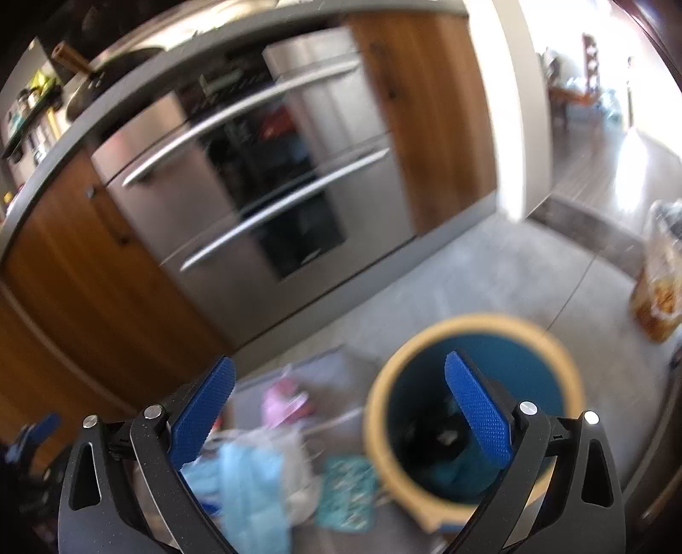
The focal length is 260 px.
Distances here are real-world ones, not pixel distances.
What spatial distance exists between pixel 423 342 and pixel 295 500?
0.827 ft

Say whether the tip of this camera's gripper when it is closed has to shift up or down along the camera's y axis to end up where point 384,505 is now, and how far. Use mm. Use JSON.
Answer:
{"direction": "down", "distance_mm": 215}

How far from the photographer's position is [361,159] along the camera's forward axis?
54.2 cm

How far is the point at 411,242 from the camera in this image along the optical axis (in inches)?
29.24

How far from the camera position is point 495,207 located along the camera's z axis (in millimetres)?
851

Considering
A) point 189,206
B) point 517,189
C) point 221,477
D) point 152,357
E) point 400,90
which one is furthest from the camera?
point 517,189

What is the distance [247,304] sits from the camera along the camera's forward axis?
0.604 meters

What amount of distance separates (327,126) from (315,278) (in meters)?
0.363

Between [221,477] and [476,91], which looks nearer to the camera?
[221,477]

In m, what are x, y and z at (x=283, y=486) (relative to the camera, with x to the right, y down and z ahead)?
(-0.061, 0.218, 0.214)

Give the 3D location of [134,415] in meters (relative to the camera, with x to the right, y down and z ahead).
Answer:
(-0.686, 0.444, 0.588)

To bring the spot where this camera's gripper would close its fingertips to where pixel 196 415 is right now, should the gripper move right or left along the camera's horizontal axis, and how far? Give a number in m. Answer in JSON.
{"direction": "left", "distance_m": 0.049}

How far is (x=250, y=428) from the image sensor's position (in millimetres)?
343

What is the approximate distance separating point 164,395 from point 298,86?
87.1 cm

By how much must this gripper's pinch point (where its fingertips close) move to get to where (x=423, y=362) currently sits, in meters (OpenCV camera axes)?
(0.109, 0.070, 0.199)

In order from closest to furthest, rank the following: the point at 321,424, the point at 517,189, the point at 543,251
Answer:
the point at 321,424 → the point at 543,251 → the point at 517,189

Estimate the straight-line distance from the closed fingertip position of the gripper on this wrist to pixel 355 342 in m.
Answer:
0.574

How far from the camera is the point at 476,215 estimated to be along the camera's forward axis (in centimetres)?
81.8

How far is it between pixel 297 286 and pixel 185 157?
1.301 feet

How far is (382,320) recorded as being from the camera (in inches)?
27.86

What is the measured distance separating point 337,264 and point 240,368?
0.411 m

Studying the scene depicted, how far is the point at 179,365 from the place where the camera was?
0.594 meters

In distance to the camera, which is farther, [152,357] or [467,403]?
[152,357]

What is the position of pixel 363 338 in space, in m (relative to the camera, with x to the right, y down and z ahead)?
(0.061, 0.149, 0.690)

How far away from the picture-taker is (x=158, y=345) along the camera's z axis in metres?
0.536

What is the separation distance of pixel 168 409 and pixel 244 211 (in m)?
0.488

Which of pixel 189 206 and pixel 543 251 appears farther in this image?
pixel 543 251
